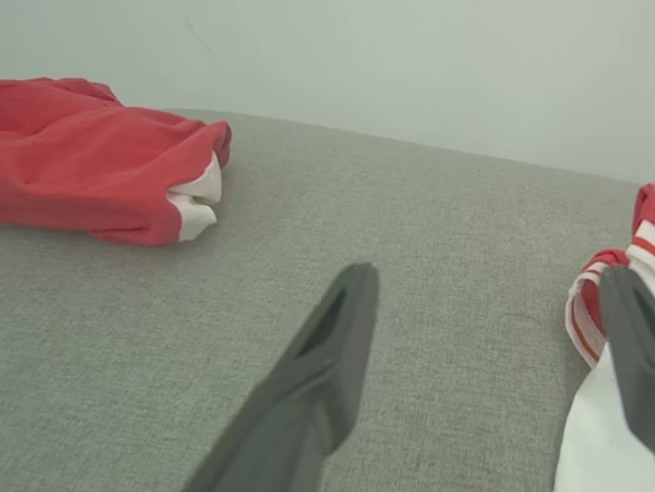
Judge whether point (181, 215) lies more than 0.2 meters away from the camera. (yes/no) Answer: Yes
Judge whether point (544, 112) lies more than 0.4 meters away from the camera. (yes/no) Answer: Yes
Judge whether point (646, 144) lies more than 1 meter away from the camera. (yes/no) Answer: No
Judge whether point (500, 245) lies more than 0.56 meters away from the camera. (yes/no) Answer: No
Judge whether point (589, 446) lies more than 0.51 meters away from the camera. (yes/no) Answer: No
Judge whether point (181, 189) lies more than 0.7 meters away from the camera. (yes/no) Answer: No
